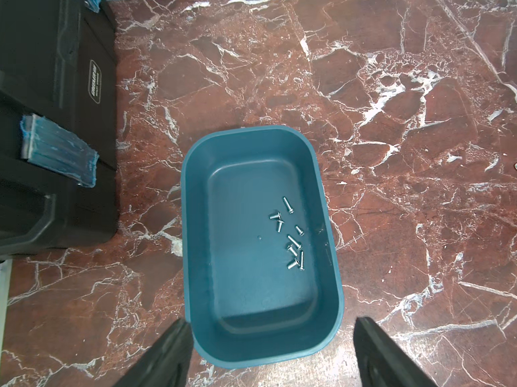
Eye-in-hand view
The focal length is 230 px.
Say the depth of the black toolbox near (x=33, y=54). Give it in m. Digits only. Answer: 0.222
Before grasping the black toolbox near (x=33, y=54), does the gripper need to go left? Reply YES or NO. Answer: YES
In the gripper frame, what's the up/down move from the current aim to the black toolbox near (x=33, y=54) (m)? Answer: up 0.109
